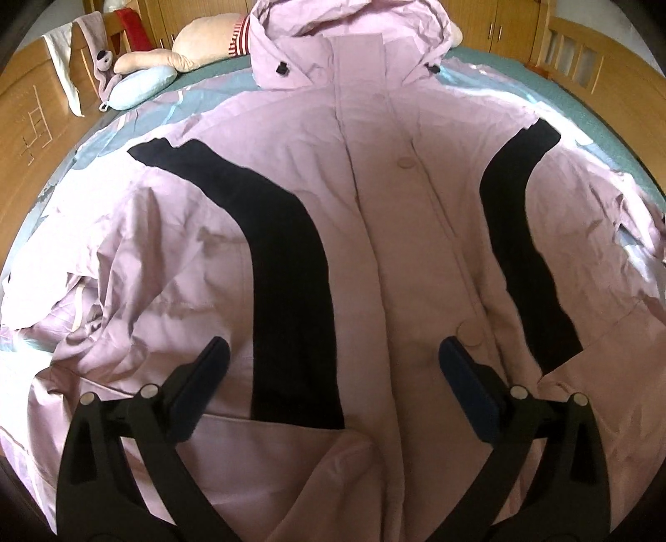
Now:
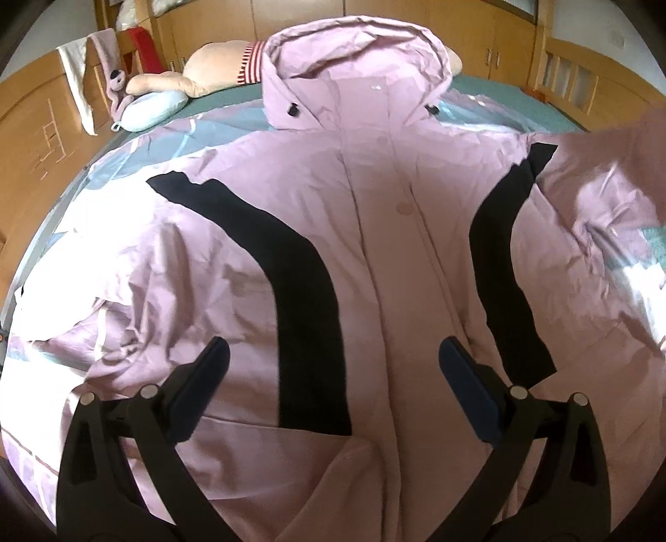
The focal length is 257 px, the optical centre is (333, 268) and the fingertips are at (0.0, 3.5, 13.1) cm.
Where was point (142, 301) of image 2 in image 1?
[108, 271]
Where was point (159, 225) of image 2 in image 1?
[134, 191]
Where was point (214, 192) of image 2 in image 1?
[194, 153]
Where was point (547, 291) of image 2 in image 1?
[569, 258]
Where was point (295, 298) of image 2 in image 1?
[277, 260]
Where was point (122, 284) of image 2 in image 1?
[92, 255]
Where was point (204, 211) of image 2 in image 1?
[183, 172]
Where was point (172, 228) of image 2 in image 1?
[147, 192]
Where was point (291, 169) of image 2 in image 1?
[279, 125]
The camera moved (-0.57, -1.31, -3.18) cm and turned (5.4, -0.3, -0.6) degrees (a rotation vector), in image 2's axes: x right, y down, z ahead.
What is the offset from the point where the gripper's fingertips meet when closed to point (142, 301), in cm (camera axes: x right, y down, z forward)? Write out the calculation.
In image 1: (108, 271)
Lens distortion: too large to triangulate
Estimated depth ≈ 16.5 cm
Right of the camera ≈ -15.5 cm
Down from the camera ≈ 2.7 cm
From the fingertips = (right, down, depth) − fingertips = (-15.5, 2.7, 16.5) − (0.0, 3.5, 13.1) = (-15.5, -0.8, 3.4) cm
Is that point where the fingertips would close? no
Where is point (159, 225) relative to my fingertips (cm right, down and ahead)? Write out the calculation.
In image 1: (134, 191)
Lens distortion: too large to triangulate
Estimated depth ≈ 21.7 cm
Right of the camera ≈ -17.9 cm
Down from the camera ≈ -4.3 cm
From the fingertips = (right, down, depth) − fingertips = (-17.9, -4.3, 21.7) − (0.0, 3.5, 13.1) = (-17.9, -7.8, 8.6) cm
Is that point where the fingertips would close? no
